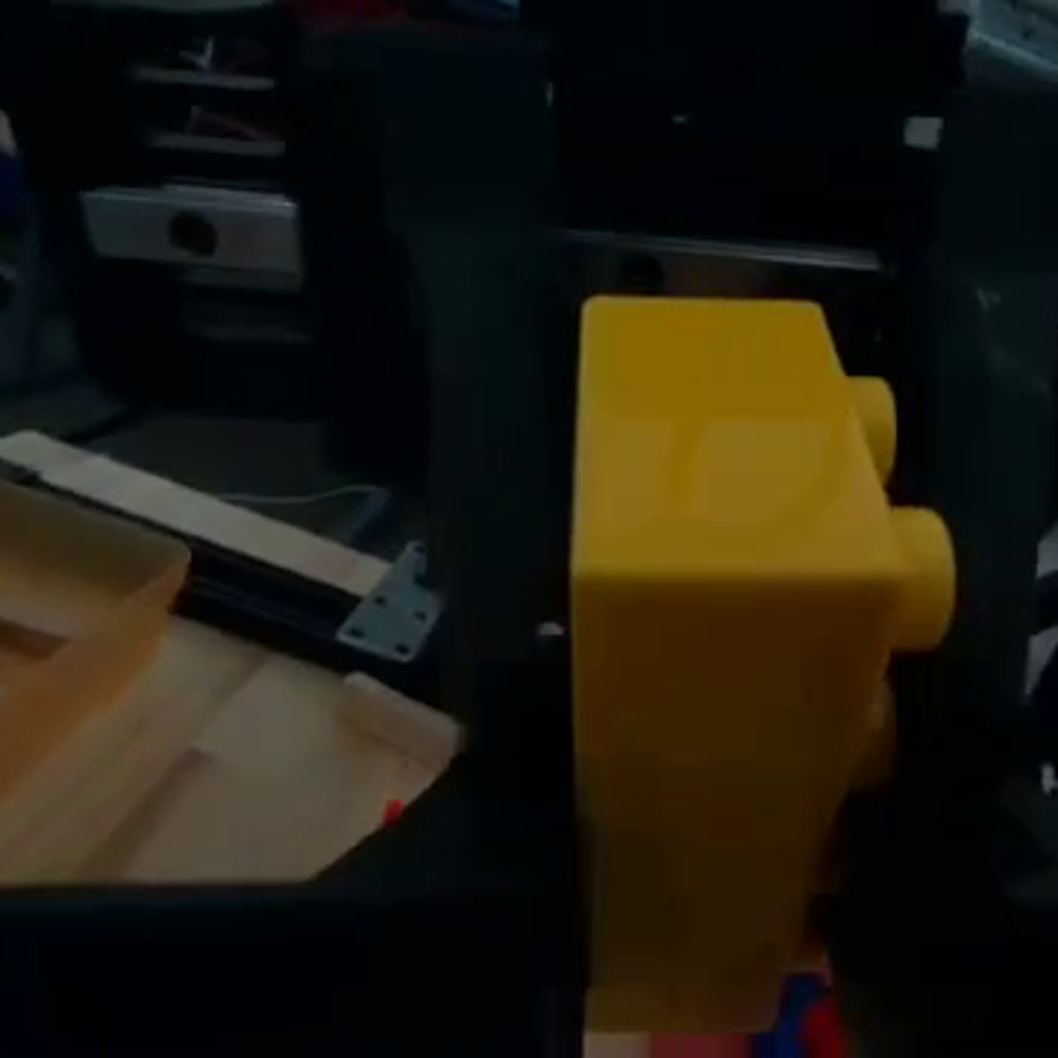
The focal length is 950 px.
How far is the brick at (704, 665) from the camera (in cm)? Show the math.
Actual span ≈ 2.1 cm
Edge pixels: (574, 665), (886, 665)
Span in pixels = 886 - 574 = 312 px
Distance from the camera = focal length × actual span / span in pixels = 950 × 2.1 / 312 = 6.4 cm
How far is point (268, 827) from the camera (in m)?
0.455
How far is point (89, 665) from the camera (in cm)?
46.7
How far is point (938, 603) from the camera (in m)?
0.066
